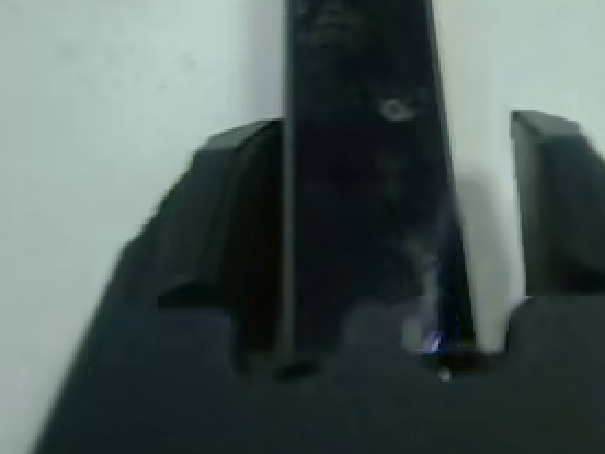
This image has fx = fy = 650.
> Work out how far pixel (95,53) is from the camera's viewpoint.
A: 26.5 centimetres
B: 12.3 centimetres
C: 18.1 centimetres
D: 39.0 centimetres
B: 12.3 centimetres
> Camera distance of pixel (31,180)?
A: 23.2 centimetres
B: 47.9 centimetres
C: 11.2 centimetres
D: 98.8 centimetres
C: 11.2 centimetres
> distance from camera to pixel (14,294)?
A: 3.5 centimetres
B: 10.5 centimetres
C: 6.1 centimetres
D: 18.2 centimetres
B: 10.5 centimetres
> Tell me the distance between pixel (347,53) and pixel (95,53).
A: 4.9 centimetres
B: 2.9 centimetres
A: 4.9 centimetres
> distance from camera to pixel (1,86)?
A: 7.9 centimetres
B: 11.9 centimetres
B: 11.9 centimetres
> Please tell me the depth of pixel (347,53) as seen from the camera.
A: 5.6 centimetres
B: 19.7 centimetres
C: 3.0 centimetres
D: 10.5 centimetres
D: 10.5 centimetres
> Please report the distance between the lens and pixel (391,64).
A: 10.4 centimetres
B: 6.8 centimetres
A: 10.4 centimetres
